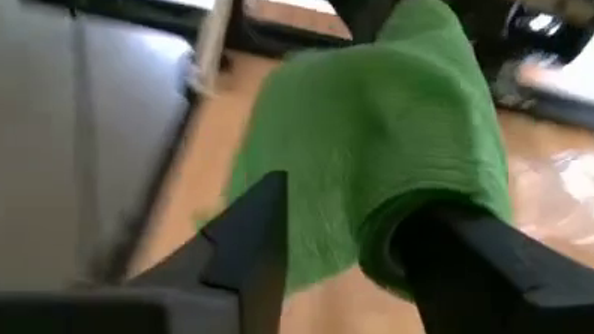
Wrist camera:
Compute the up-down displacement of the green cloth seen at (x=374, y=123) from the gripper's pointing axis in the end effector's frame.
You need 0.8 in up.
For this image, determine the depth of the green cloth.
3.8 in from the camera.
